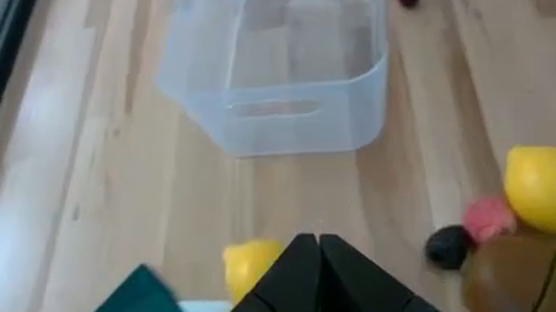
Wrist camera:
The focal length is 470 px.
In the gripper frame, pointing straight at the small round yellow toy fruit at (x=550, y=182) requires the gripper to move down.
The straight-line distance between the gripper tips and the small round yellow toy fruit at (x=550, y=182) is 19 cm.
